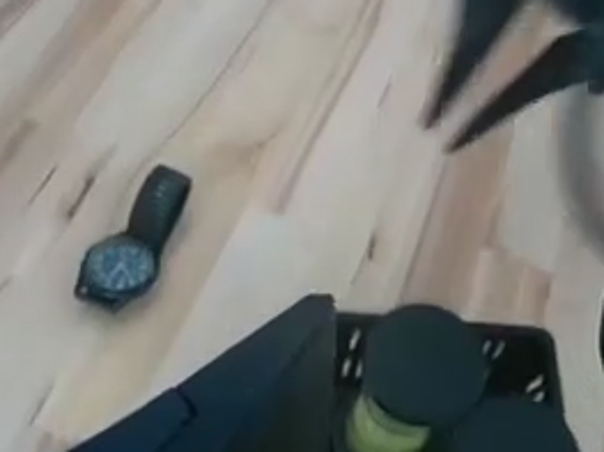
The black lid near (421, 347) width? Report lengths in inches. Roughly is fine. 2 in
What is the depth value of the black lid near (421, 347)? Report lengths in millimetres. The black lid near (421, 347) sits about 276 mm away.
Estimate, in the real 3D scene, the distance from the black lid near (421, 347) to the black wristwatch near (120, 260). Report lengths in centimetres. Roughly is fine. I get 17 cm.
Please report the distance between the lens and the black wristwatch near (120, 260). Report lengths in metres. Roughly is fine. It's about 0.36 m away.
